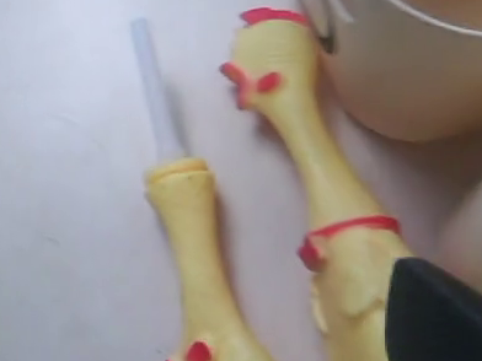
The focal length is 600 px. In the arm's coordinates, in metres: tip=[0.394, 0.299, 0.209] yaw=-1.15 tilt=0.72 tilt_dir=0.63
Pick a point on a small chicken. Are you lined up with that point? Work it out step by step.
Small chicken: at (218, 328)
Going straight down, the gripper lands at: (226, 340)
Gap right in the picture ≈ -0.004 m
Gap up in the picture ≈ 0.005 m
Picture right, in the arm's axes = (cos(yaw), sin(yaw)) = (cos(-1.15), sin(-1.15)) = (0.408, -0.913)
Picture up, in the arm's axes = (-sin(yaw), cos(yaw)) = (0.913, 0.408)
Move = gap right × picture right + gap up × picture up = -0.004 × (0.408, -0.913) + 0.005 × (0.913, 0.408) = (0.003, 0.006) m
New position = tip + move = (0.394, 0.299) + (0.003, 0.006) = (0.397, 0.305) m
Distance to move = √(0.003² + 0.006²) = 0.007 m
Lined up (within 0.02 m)? 0.007 < 0.02, so yes
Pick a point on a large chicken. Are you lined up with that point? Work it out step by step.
Large chicken: at (328, 193)
Going straight down, the gripper lands at: (226, 340)
Gap right in the picture ≈ 0.051 m
Gap up in the picture ≈ 0.068 m
Picture right, in the arm's axes = (cos(yaw), sin(yaw)) = (cos(-1.15), sin(-1.15)) = (0.408, -0.913)
Picture up, in the arm's axes = (-sin(yaw), cos(yaw)) = (0.913, 0.408)
Move = gap right × picture right + gap up × picture up = 0.051 × (0.408, -0.913) + 0.068 × (0.913, 0.408) = (0.083, -0.019) m
New position = tip + move = (0.394, 0.299) + (0.083, -0.019) = (0.477, 0.280) m
Distance to move = √(0.083² + (-0.019)²) = 0.085 m
Lined up (within 0.02 m)? 0.085 ≥ 0.02, so no
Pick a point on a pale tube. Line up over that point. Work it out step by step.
Pale tube: at (158, 89)
Going straight down, the gripper lands at: (226, 340)
Gap right in the picture ≈ -0.043 m
Gap up in the picture ≈ 0.154 m
Picture right, in the arm's axes = (cos(yaw), sin(yaw)) = (cos(-1.15), sin(-1.15)) = (0.408, -0.913)
Picture up, in the arm's axes = (-sin(yaw), cos(yaw)) = (0.913, 0.408)
Move = gap right × picture right + gap up × picture up = -0.043 × (0.408, -0.913) + 0.154 × (0.913, 0.408) = (0.123, 0.102) m
New position = tip + move = (0.394, 0.299) + (0.123, 0.102) = (0.517, 0.401) m
Distance to move = √(0.123² + 0.102²) = 0.160 m
Lined up already (within 0.02 m)? 0.160 ≥ 0.02, so no
